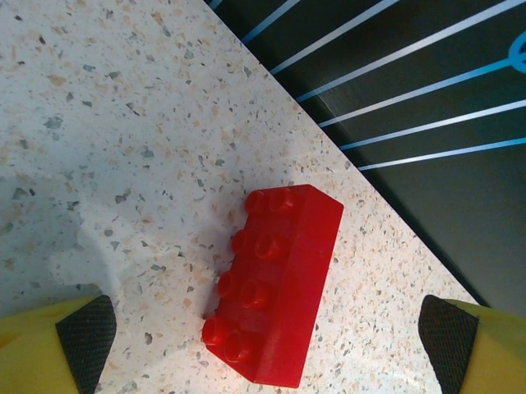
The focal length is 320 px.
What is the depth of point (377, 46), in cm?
11.6
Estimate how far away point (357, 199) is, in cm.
17.3
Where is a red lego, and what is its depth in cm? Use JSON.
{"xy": [258, 332], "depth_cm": 9.9}
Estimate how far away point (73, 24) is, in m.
0.097
